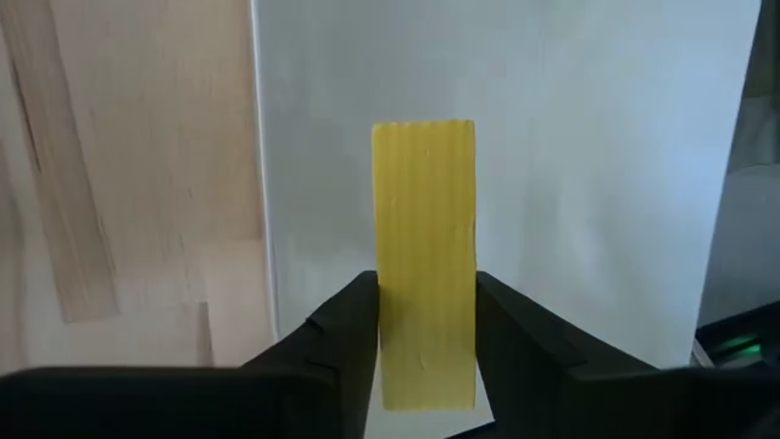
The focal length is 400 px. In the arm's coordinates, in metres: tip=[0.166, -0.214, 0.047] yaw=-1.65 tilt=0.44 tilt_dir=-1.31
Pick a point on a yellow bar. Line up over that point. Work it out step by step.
Yellow bar: pixel (423, 245)
Spot straight below the gripper: (429, 292)
Offset right in the image ≈ -0.008 m
Offset up in the image ≈ 0.016 m
Image right, in the arm's axes = (cos(yaw), sin(yaw)) = (cos(-1.65), sin(-1.65)) = (-0.079, -0.997)
Image up, in the arm's axes = (-sin(yaw), cos(yaw)) = (0.997, -0.079)
Move = offset right × image right + offset up × image up = -0.008 × (-0.079, -0.997) + 0.016 × (0.997, -0.079) = (0.017, 0.007) m
New position = tip + move = (0.166, -0.214) + (0.017, 0.007) = (0.183, -0.207) m
Distance to move = √(0.017² + 0.007²) = 0.018 m
Lined up before the move (within 0.02 m)? 0.018 < 0.02, so yes
